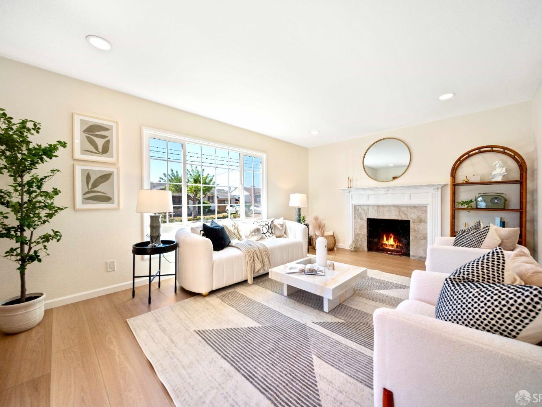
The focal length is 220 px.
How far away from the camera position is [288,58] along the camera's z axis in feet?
6.84

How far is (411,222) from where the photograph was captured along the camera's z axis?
3.99 m

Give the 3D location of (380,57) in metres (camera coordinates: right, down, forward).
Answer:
(1.05, -1.40, 2.06)

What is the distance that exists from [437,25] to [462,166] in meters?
2.68

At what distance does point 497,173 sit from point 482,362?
12.1 ft

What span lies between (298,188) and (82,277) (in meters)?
4.13

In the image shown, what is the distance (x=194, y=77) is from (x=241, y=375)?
2740 millimetres

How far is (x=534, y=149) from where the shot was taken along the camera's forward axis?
9.27ft

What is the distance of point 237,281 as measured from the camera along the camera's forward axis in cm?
276

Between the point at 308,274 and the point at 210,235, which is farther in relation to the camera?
the point at 210,235

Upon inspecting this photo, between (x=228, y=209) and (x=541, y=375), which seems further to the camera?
(x=228, y=209)

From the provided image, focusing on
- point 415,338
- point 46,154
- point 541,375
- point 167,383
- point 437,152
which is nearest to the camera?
point 541,375

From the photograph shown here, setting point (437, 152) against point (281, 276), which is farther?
point (437, 152)

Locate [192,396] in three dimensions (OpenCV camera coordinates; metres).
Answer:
(-0.45, 1.10, 1.24)

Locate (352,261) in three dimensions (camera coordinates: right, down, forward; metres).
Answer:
(1.44, 1.02, 3.79)

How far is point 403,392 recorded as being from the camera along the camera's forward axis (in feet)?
2.78

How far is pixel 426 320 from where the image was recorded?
2.76ft

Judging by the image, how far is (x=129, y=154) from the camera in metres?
2.79

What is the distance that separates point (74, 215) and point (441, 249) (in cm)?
390

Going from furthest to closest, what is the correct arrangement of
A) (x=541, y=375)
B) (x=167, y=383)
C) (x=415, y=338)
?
(x=167, y=383), (x=415, y=338), (x=541, y=375)

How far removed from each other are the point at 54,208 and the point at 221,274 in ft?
5.57

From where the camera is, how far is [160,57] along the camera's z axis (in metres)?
2.06

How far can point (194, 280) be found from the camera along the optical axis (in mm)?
2503
